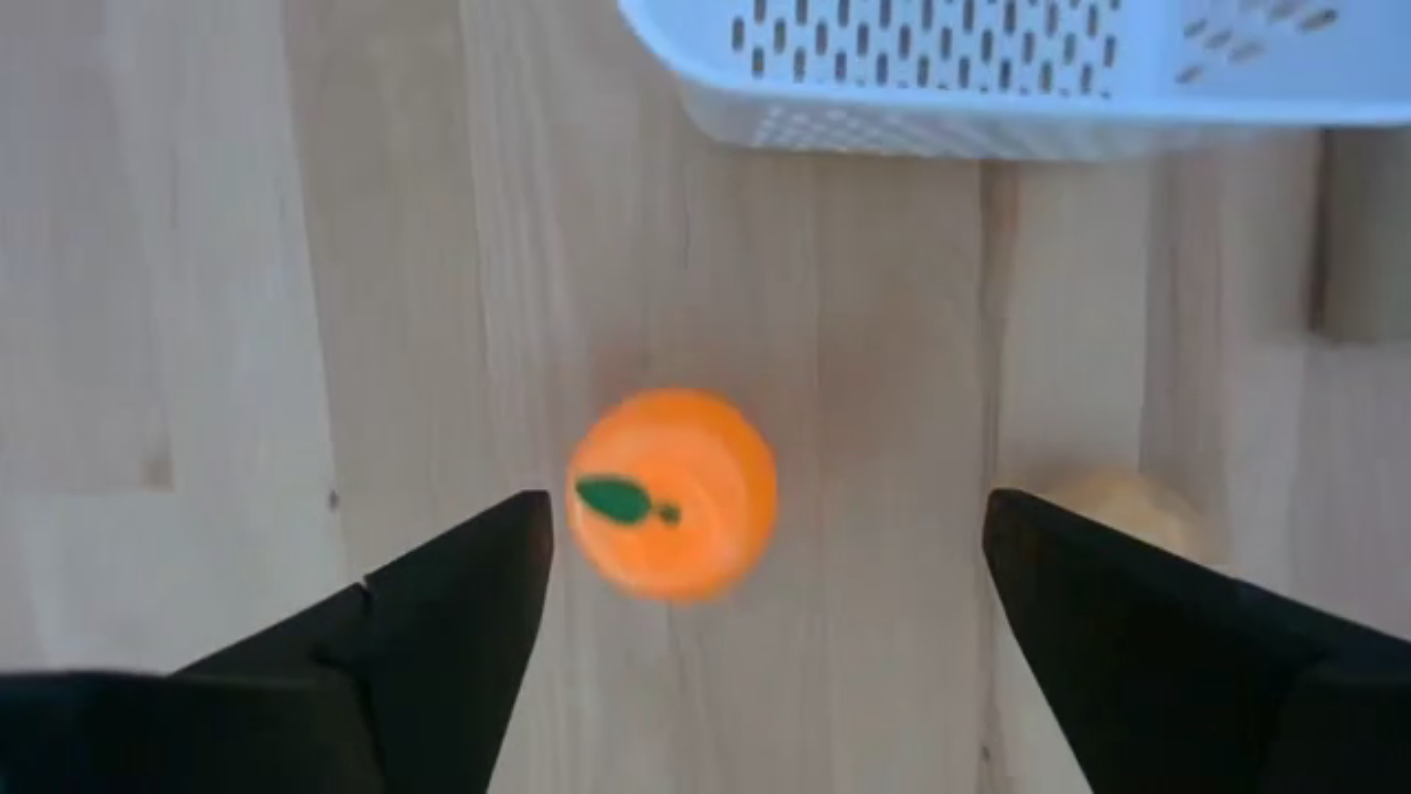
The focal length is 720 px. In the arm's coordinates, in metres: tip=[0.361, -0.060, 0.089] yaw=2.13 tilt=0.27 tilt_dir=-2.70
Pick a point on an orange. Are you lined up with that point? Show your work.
Orange: at (673, 495)
Going straight down, the gripper lands at: (749, 466)
Offset right in the picture ≈ -0.017 m
Offset up in the picture ≈ -0.006 m
Picture right, in the arm's axes = (cos(yaw), sin(yaw)) = (cos(2.13), sin(2.13)) = (-0.531, 0.848)
Picture up, in the arm's axes = (-sin(yaw), cos(yaw)) = (-0.848, -0.531)
Move = offset right * picture right + offset up * picture up = -0.017 * (-0.531, 0.848) + (-0.006) * (-0.848, -0.531) = (0.014, -0.011) m
Goal = tip + move = (0.361, -0.060) + (0.014, -0.011) = (0.375, -0.071) m
Distance to move = sqrt(0.014^2 + (-0.011)^2) = 0.018 m
Lined up (within 0.02 m)? 0.018 < 0.02, so yes
